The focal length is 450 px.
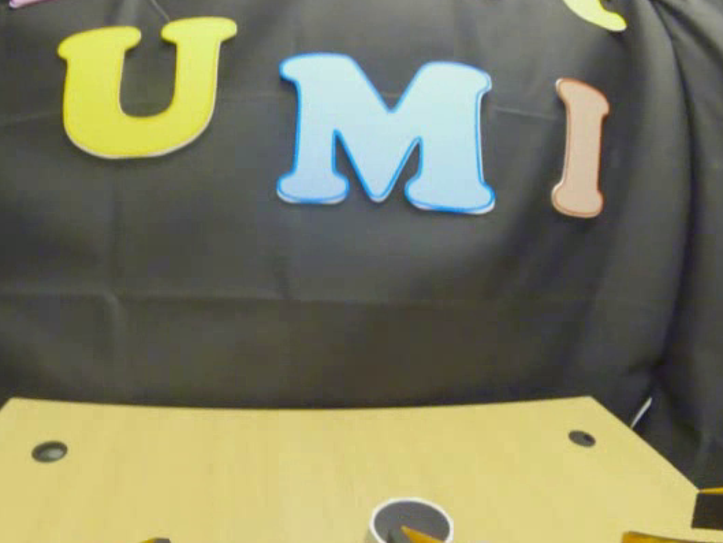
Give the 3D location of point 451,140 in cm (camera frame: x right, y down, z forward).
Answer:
(16.3, -26.1, 72.7)

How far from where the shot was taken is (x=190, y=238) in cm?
69.7

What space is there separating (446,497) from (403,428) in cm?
17.6

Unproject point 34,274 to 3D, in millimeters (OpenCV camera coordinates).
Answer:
(-592, -18, 643)

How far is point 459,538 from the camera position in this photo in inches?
15.16

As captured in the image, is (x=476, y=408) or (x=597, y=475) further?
(x=476, y=408)

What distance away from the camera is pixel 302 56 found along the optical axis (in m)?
0.67

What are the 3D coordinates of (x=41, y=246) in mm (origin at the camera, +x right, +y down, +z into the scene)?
(-571, -75, 643)

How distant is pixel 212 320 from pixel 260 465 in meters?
0.32

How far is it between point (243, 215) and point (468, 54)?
0.54 metres

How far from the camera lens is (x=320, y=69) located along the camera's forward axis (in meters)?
0.68

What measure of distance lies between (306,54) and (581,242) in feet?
2.01

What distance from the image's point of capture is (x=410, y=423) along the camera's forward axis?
0.65 meters

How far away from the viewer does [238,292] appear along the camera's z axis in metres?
0.72

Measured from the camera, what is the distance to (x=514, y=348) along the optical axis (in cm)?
77.5

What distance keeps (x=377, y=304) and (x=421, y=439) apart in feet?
0.92

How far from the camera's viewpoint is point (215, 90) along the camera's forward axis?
0.66 meters

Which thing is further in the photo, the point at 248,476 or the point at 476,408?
the point at 476,408

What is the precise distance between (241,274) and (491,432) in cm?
51.2

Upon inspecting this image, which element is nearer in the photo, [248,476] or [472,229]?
[248,476]

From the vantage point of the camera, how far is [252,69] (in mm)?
671
